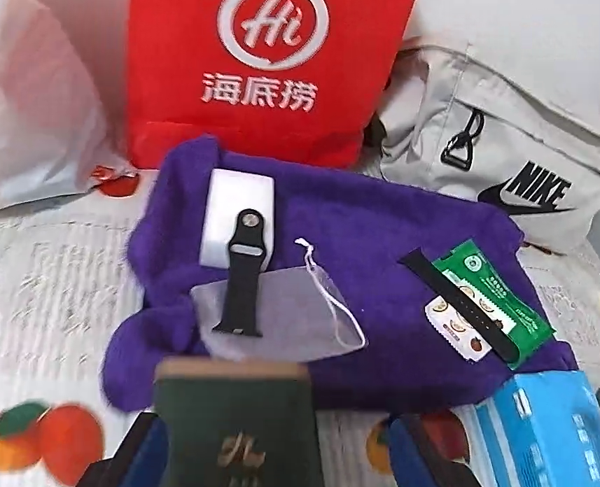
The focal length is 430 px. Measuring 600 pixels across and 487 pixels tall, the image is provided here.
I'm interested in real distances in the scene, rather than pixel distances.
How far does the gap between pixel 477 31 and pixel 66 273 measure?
0.522 meters

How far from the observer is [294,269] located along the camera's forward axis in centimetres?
32.1

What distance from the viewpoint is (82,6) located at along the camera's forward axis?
0.340m

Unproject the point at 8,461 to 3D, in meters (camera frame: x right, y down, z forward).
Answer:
(-0.166, 0.117, 0.179)

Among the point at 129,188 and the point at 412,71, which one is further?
the point at 412,71

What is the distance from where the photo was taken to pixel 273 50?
0.325 m

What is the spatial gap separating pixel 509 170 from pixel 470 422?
0.845 feet

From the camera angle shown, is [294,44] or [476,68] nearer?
[294,44]

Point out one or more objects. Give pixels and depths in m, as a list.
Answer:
- white block (232, 206): 0.315 m
- green snack packet (496, 301): 0.350 m
- red paper bag (272, 29): 0.310 m
- grey drawstring pouch (285, 322): 0.285 m
- purple towel (356, 238): 0.382 m
- black watch strap (243, 273): 0.289 m

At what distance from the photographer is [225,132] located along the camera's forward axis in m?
0.372

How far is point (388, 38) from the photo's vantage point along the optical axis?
13.18 inches

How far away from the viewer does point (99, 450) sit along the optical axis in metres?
0.203

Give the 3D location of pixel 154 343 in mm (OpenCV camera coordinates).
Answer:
(-81, 54, 224)

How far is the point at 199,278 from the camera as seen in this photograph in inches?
11.45

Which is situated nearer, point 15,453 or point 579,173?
point 15,453

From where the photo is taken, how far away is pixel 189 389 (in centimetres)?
18.5

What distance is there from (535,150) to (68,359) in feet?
1.522

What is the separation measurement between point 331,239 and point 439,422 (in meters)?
0.176
